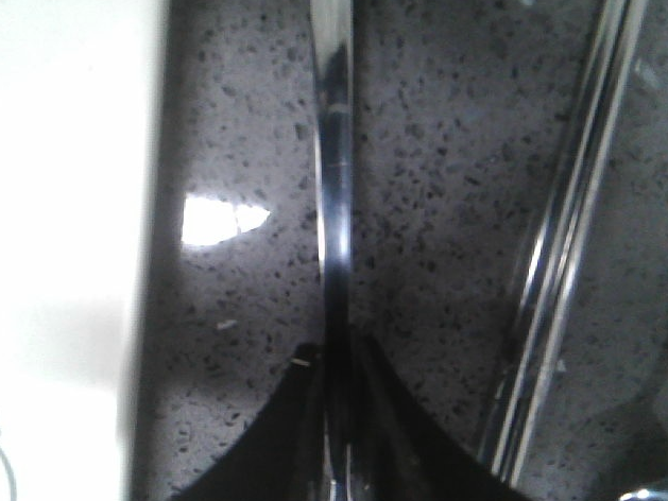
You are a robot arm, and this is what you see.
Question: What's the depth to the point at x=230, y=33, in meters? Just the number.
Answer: 0.108

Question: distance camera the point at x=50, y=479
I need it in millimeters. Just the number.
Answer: 134

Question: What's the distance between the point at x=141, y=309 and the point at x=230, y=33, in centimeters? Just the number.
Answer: 6.5

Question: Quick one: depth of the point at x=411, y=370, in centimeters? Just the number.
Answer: 12.9

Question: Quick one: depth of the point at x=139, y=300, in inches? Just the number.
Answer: 4.8

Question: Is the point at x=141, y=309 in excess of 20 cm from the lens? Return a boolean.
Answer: false

